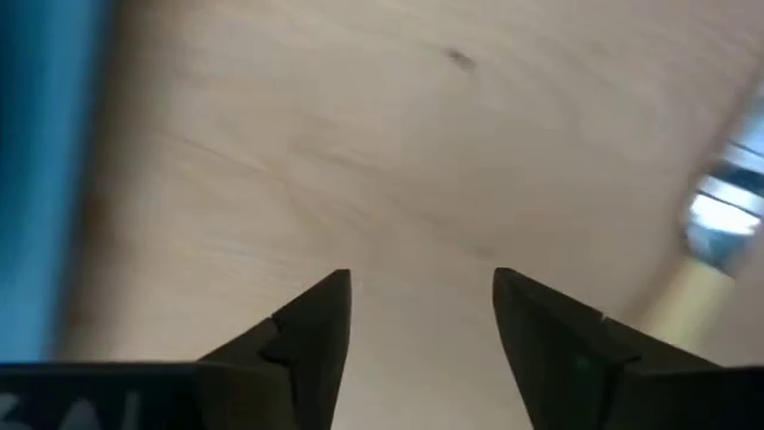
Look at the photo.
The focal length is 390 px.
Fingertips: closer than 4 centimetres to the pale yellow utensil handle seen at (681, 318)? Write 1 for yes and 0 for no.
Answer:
0
